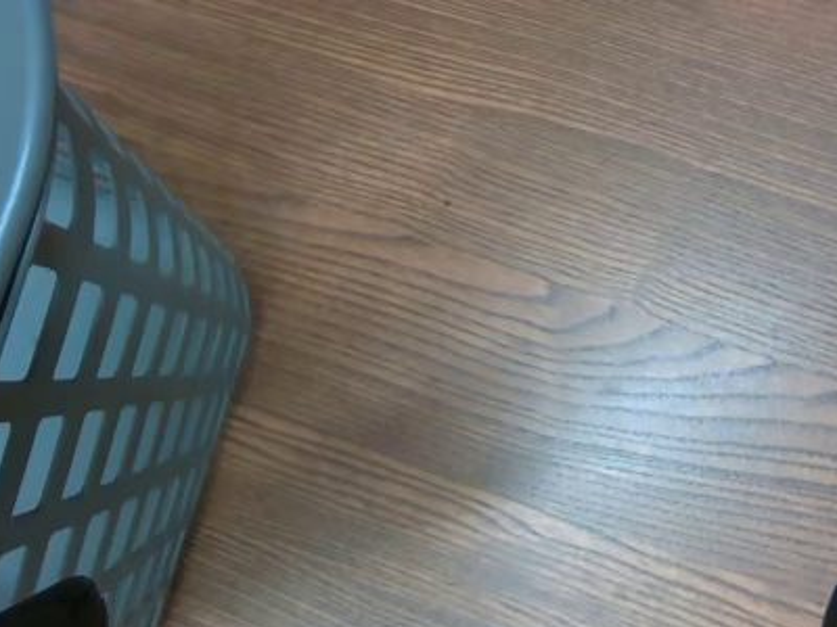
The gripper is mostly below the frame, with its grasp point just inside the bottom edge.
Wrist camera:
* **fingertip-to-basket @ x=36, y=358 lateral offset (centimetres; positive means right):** -10
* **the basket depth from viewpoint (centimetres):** 16
